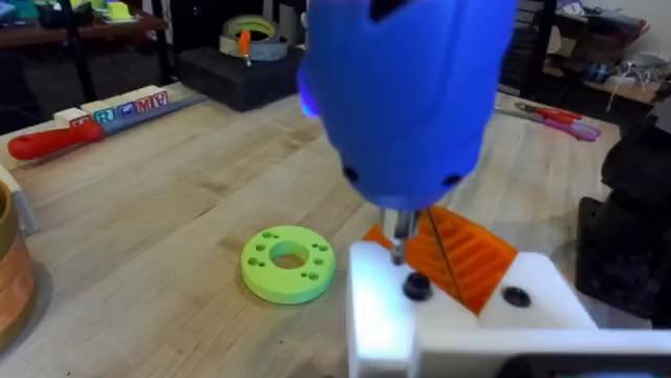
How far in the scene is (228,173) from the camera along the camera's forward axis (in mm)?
497

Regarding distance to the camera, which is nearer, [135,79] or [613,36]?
[613,36]

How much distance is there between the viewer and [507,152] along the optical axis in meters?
0.65

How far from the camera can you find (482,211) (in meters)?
0.50

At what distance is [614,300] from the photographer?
0.39 meters

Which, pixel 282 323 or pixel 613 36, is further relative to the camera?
pixel 613 36

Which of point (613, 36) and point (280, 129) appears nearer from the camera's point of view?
point (280, 129)

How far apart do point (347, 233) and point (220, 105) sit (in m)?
0.37

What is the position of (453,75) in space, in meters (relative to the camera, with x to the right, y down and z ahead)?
(0.029, -0.028, 0.092)

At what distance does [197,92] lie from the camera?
0.69m

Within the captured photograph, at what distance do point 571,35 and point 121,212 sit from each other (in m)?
1.64

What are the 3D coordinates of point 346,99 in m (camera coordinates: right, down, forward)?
(0.004, -0.025, 0.102)

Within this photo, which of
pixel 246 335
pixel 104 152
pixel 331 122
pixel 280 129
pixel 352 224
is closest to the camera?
pixel 331 122

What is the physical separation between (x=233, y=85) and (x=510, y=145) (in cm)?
48.6

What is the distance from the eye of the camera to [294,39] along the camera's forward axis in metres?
2.02

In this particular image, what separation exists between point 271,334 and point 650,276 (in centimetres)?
40.4

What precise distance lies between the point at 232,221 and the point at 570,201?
0.47m

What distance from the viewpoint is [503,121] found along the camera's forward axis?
0.76 meters

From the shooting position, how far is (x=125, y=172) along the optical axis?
1.550ft

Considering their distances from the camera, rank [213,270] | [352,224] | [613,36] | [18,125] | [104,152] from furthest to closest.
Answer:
[613,36], [18,125], [104,152], [352,224], [213,270]

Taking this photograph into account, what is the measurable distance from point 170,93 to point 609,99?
149.1 cm

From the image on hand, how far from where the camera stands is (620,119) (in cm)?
129.6

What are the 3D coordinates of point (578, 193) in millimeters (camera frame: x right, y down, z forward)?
(363, 1, 564)
